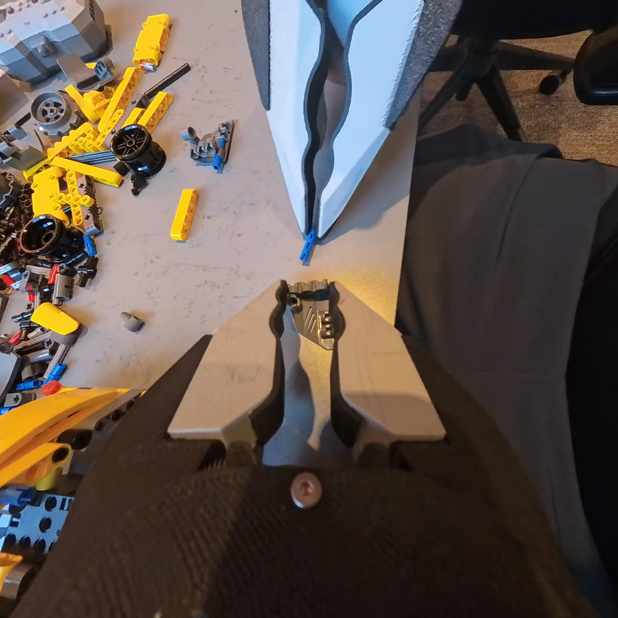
nearest to cam (the black spoked wheel near column 134, row 147|the small grey connector near column 132, row 322) - the small grey connector
the short yellow plastic beam near column 184, row 214 distance from the black spoked wheel near column 134, row 147 - 6.9 centimeters
the point at column 531, row 294 or the point at column 545, row 86 in front - the point at column 531, row 294
farthest of the short yellow plastic beam near column 184, row 214 and the point at column 460, row 244 - the point at column 460, row 244
depth to the point at column 299, row 362 - 14.9 centimeters
depth order the point at column 327, row 149 vs the point at column 323, row 21 - farther - the point at column 327, row 149
distance from the point at column 545, row 86 to the small grey connector near column 132, row 322 - 143.7 centimeters
